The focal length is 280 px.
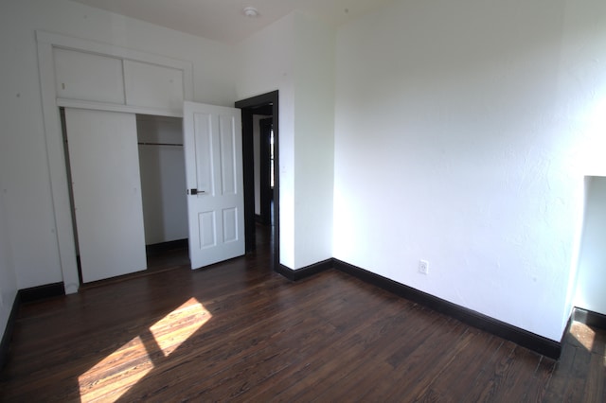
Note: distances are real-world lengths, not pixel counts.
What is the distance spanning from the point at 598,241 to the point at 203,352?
3282 millimetres

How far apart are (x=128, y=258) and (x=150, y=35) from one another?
2667 mm

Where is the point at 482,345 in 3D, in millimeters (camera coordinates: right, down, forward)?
(1392, 1120, 2184)

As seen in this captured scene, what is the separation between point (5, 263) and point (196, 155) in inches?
77.8

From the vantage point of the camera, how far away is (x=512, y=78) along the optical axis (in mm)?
2109

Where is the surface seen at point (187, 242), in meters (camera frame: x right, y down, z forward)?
(-1.87, 0.66, 4.53)

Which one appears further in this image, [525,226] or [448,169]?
[448,169]

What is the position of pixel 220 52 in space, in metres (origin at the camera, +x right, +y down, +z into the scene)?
(-1.13, -2.03, 3.84)

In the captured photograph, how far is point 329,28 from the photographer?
329 centimetres

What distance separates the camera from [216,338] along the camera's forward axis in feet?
7.38

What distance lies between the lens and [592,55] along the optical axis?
1785mm

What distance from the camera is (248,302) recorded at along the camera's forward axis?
9.23ft

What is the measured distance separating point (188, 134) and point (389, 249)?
8.87 feet

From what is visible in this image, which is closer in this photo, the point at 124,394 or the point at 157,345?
the point at 124,394

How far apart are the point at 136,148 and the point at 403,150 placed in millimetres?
3044

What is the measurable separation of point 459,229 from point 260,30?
3126 mm

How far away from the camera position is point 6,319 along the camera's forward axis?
218cm

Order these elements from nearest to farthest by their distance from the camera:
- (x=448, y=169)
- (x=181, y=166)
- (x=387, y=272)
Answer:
1. (x=448, y=169)
2. (x=387, y=272)
3. (x=181, y=166)

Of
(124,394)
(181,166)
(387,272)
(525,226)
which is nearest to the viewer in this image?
(124,394)

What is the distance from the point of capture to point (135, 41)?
3.22 m

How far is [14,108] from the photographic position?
262 centimetres

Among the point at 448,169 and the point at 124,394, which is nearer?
the point at 124,394

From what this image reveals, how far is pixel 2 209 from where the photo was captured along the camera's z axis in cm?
255
